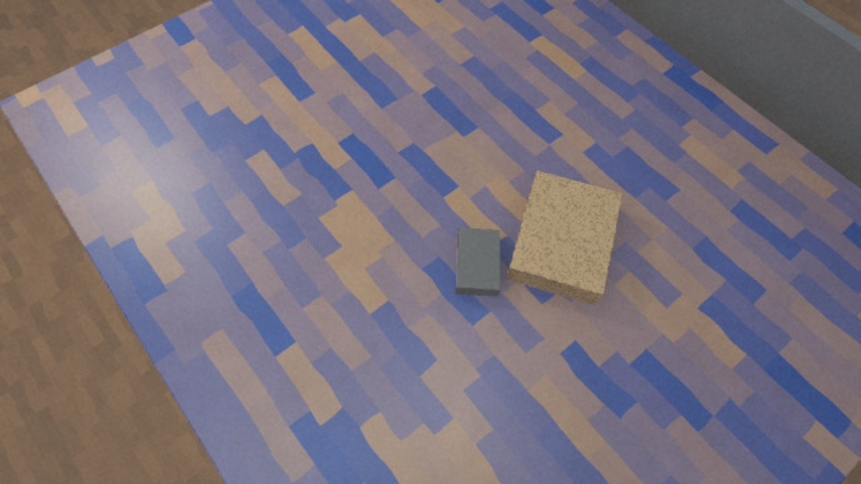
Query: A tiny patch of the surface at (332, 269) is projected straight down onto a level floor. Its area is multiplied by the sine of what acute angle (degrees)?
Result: 90
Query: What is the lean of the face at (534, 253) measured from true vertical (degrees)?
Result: 90
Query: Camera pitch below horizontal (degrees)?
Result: 63
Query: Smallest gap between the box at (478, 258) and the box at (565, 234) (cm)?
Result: 0.9
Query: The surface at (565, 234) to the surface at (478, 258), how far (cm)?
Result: 10.7
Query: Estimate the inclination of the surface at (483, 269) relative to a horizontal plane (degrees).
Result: 0
